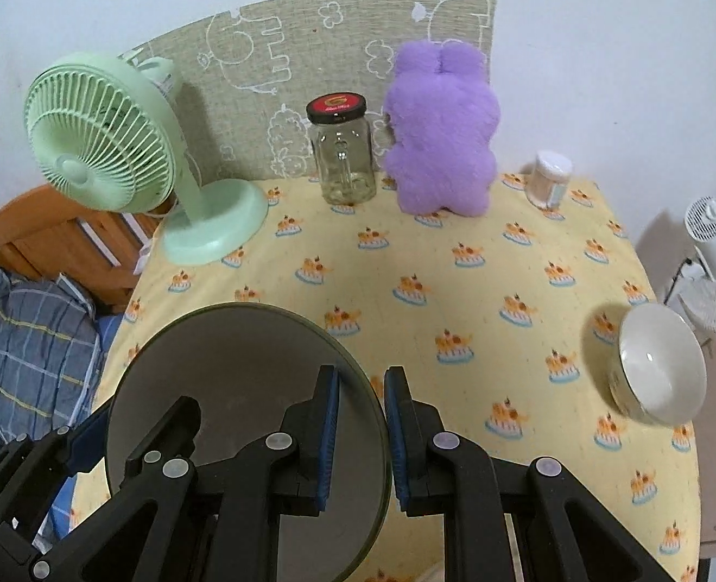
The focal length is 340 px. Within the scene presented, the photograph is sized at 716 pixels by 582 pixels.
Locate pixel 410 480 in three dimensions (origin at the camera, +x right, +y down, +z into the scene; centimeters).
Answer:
(1.3, 4.5, 7.0)

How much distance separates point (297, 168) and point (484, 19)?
358 millimetres

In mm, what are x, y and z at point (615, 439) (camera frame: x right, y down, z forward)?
(250, 144, 229)

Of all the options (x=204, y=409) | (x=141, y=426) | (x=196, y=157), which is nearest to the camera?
(x=141, y=426)

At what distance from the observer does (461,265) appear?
368 millimetres

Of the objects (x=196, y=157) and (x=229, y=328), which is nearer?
(x=229, y=328)

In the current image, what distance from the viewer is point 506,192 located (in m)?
0.436

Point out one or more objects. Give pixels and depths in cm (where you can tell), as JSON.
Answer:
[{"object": "red lid", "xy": [337, 107], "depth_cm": 34.3}, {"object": "small jar", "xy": [549, 187], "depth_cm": 38.0}, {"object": "purple plush toy", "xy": [441, 132], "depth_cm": 33.6}, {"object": "white bowl", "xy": [660, 366]}, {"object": "table", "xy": [470, 301], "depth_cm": 34.0}, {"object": "green fan", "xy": [101, 138], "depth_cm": 20.3}]

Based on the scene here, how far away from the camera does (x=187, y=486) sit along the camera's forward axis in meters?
0.060

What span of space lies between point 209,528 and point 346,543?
47 millimetres

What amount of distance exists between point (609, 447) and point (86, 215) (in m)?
0.938

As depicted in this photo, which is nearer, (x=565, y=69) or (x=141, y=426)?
(x=141, y=426)

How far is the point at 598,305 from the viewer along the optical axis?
31.5 cm

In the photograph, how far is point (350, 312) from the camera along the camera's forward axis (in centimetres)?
34.8

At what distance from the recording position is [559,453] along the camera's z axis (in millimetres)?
236

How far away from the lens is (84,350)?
2.124 feet

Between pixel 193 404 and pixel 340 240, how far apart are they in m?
0.302

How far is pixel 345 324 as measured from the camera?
13.42 inches
